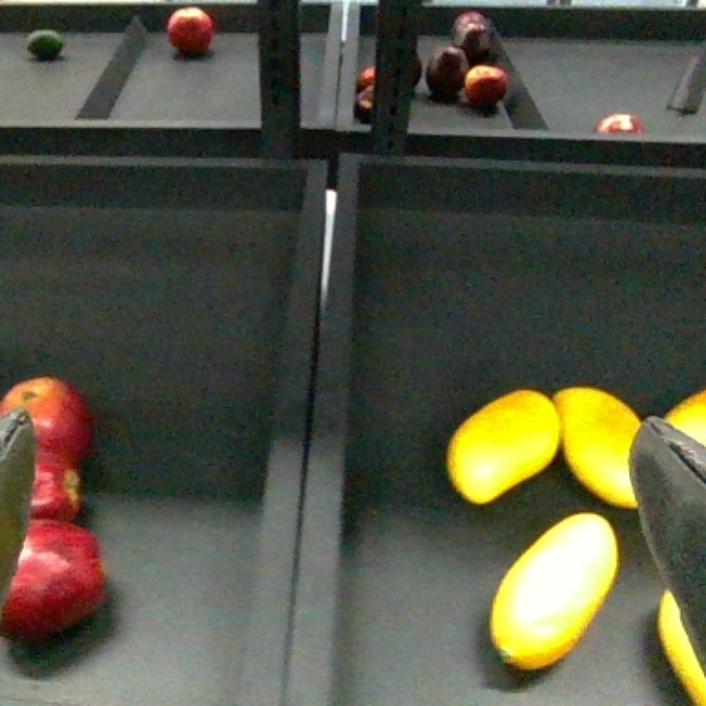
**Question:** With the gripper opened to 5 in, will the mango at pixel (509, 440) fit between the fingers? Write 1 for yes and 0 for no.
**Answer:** 1

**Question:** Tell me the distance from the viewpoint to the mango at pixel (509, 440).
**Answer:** 56.1 cm.

